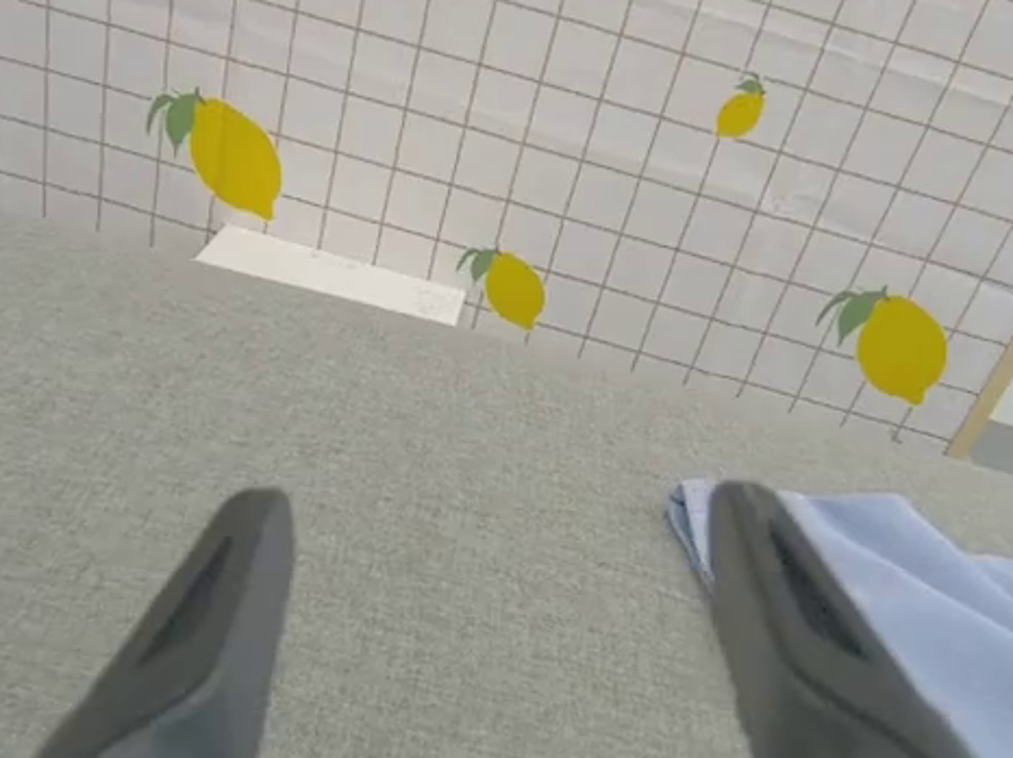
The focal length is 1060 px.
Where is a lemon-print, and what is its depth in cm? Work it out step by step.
Position in the image: (235, 161)
Endpoints: (169, 93), (275, 199)
Size in the image = sqrt((275 - 169)**2 + (199 - 93)**2) = 150 px
Physical size ~ 12.0 cm
Distance from the camera = focal length * physical size / size in the image = 1060 * 12.0 / 150 = 84.8 cm
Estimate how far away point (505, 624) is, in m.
0.263
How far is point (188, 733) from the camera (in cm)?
7.9
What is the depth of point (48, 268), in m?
0.375
